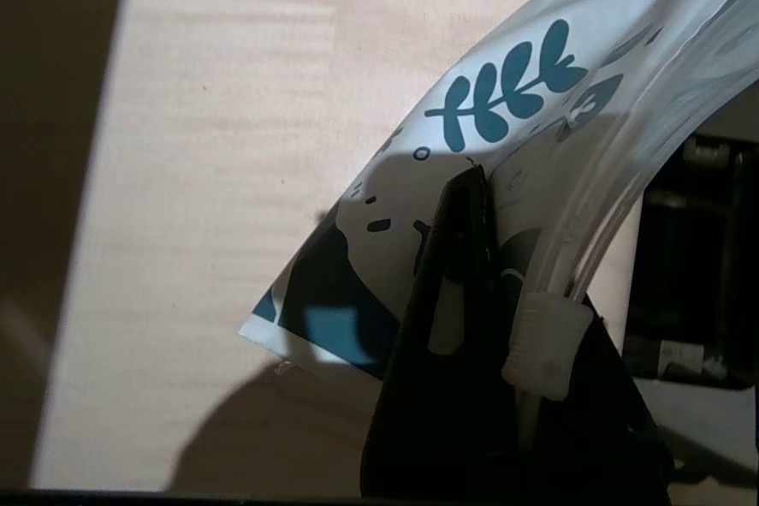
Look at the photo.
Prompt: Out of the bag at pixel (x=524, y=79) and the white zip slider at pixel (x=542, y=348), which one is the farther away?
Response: the bag

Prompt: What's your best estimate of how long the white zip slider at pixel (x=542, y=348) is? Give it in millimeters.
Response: 14 millimetres

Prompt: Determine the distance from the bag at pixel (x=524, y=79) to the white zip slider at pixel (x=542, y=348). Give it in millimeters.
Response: 82 millimetres

